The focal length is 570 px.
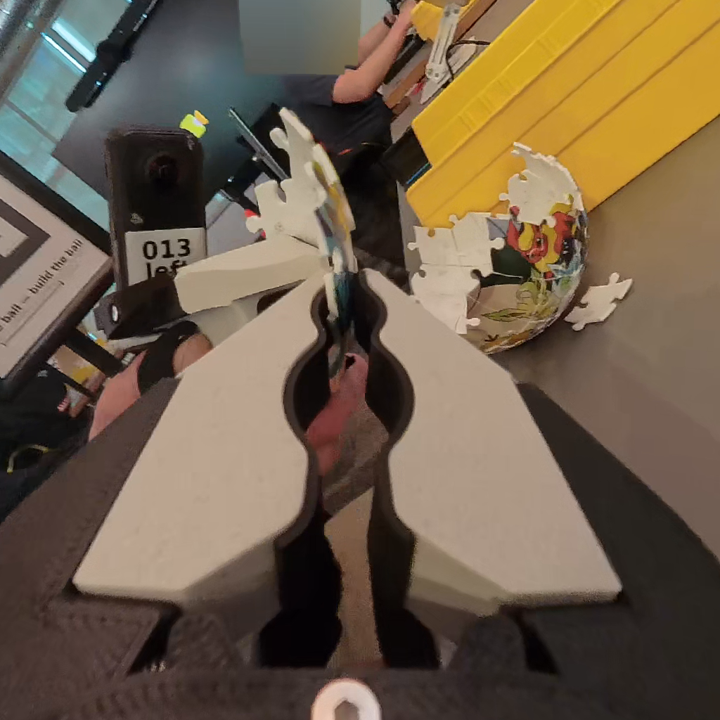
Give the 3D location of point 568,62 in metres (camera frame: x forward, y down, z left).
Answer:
(0.329, -0.178, -0.123)

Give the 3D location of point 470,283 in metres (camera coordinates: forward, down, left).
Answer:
(0.286, -0.040, -0.055)

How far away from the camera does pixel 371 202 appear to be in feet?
7.379

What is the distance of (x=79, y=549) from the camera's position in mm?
68

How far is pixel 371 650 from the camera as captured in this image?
0.952 ft

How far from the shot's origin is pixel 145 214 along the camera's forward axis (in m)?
0.263

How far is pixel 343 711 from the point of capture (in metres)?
0.054

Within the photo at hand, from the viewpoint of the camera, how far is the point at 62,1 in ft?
13.454

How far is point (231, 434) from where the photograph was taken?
8.4 cm

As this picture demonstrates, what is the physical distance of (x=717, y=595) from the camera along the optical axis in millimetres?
67

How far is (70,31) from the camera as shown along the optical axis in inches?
165.19
